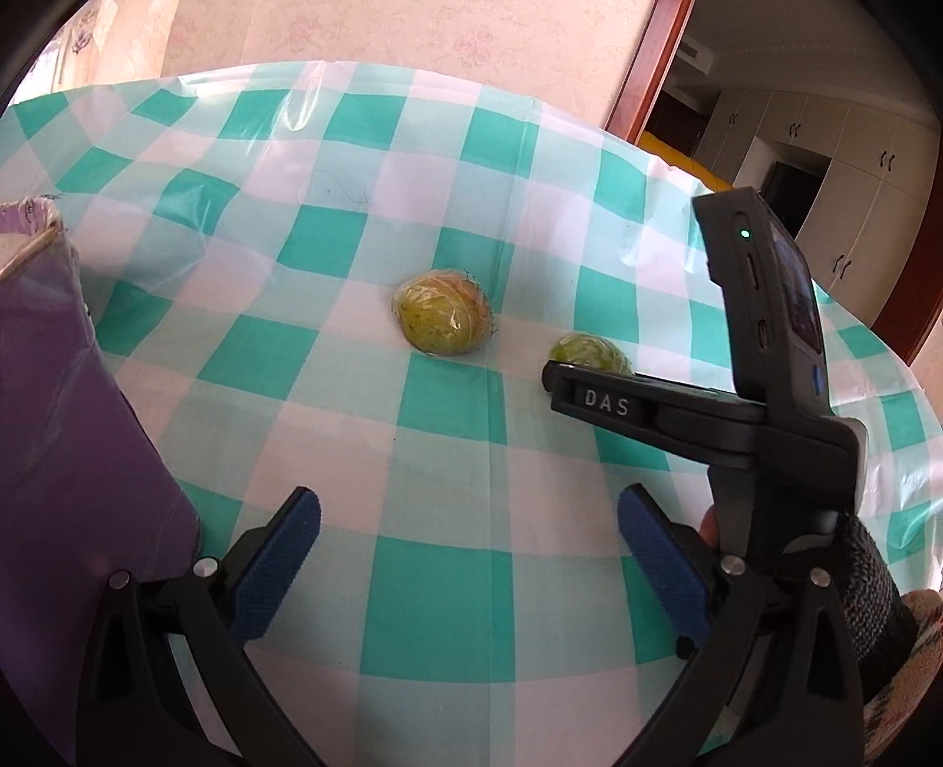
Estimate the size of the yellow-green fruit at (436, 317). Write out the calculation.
Real size ≈ 5.5 cm
Endpoints: (403, 333), (484, 295)
Size in pixels = √((484 − 403)² + (333 − 295)²) = 89 px
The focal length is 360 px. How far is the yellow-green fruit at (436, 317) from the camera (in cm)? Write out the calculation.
Distance from the camera = focal length × real size ÷ size in pixels = 360 × 5.5 ÷ 89 = 22.2 cm
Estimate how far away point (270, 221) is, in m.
0.225
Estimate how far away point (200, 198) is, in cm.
18.2
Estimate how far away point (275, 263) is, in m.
0.224
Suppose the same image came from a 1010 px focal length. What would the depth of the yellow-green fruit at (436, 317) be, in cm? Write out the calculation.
Distance from the camera = focal length × real size ÷ size in pixels = 1010 × 5.5 ÷ 89 = 62.4 cm
